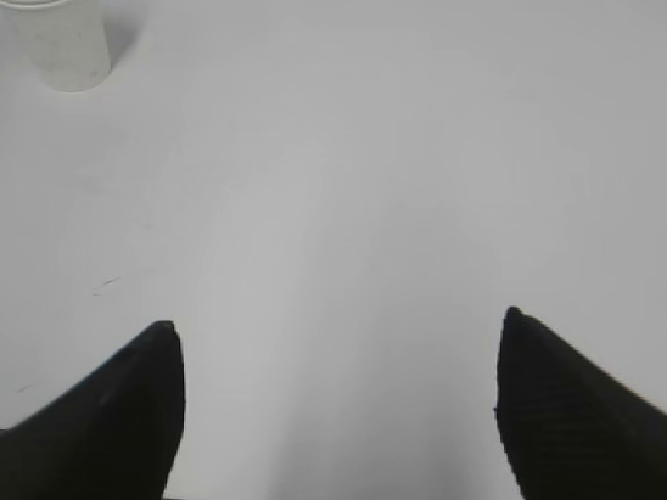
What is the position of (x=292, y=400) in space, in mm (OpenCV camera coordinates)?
(-23, 85, 338)

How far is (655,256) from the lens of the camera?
40.3cm

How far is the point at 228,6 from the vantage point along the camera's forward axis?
1.739 feet

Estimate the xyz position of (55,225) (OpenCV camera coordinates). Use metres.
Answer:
(-0.181, -0.016, 0.396)

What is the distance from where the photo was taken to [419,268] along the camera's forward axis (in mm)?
389

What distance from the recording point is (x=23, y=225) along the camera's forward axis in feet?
1.296

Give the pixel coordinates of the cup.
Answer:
(50,18)

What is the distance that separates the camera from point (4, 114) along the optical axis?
0.447 m

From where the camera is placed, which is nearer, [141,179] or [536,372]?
[536,372]

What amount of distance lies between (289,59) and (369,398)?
0.295 metres

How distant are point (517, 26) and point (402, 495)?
418 millimetres

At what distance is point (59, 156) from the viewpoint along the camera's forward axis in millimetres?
428

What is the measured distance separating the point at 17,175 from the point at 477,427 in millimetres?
343

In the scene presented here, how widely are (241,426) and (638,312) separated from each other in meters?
0.255

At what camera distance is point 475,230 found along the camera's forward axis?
40.8 centimetres

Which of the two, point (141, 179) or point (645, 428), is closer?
point (645, 428)

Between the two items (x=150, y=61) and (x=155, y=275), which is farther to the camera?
(x=150, y=61)

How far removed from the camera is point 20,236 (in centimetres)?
39.0
